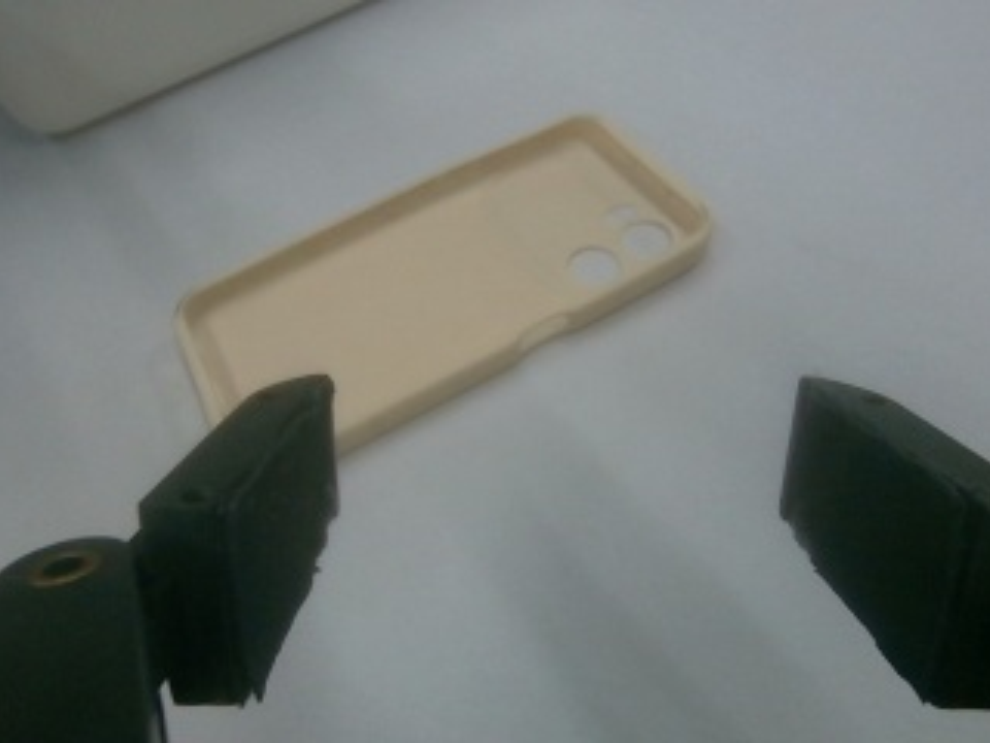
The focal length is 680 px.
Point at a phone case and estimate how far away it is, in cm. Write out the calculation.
Pixel: (422, 292)
Edges: (202, 404), (670, 176)
Apparent span = sqrt((670 - 202)^2 + (404 - 176)^2) = 521 px
Actual span ≈ 17.2 cm
Distance from the camera = focal length * actual span / apparent span = 680 * 17.2 / 521 = 22.4 cm
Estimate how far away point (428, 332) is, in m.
0.213
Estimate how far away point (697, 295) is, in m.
0.213
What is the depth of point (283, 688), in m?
0.161
